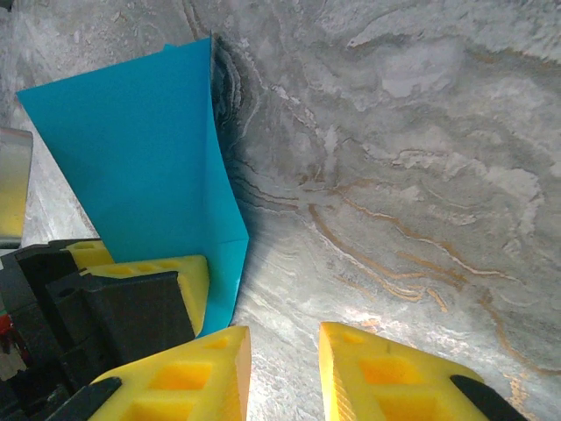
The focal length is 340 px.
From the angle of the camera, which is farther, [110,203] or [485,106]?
[110,203]

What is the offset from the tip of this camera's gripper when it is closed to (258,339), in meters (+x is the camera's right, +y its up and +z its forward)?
(-0.013, -0.029, 0.078)

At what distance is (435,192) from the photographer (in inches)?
4.11

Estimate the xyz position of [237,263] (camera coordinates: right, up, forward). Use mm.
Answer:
(-22, -26, 171)

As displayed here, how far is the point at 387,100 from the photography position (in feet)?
0.36

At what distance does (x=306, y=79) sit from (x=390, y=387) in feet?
0.36

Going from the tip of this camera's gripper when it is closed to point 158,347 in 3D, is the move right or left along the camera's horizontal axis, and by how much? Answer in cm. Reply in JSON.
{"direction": "left", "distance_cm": 5.6}

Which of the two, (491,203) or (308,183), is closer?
(491,203)

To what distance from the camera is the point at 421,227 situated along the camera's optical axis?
0.11 meters

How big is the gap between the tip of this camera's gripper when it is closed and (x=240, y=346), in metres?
0.02

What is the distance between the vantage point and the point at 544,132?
8.5 centimetres

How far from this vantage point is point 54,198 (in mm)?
401

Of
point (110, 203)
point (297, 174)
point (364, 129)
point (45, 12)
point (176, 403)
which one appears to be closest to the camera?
point (176, 403)

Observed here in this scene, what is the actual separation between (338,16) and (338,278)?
3.77 inches

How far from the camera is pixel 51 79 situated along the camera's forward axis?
35.9cm

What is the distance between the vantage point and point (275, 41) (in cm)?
14.1

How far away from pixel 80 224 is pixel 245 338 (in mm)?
326

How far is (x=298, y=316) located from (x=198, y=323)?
0.05 m

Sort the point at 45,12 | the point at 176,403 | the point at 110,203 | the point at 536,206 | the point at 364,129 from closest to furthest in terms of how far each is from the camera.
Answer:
the point at 176,403 < the point at 536,206 < the point at 364,129 < the point at 110,203 < the point at 45,12

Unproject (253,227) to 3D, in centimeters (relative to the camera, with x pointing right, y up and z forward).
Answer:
(-1.3, -0.8, 16.4)

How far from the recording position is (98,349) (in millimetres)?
137

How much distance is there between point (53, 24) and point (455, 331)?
422mm

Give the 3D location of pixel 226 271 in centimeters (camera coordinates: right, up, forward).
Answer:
(-2.8, -3.1, 17.6)

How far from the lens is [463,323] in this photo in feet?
0.34

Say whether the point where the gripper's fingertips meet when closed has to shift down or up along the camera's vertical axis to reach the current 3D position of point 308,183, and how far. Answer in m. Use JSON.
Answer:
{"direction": "up", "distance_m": 0.046}

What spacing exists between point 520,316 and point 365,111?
76 mm
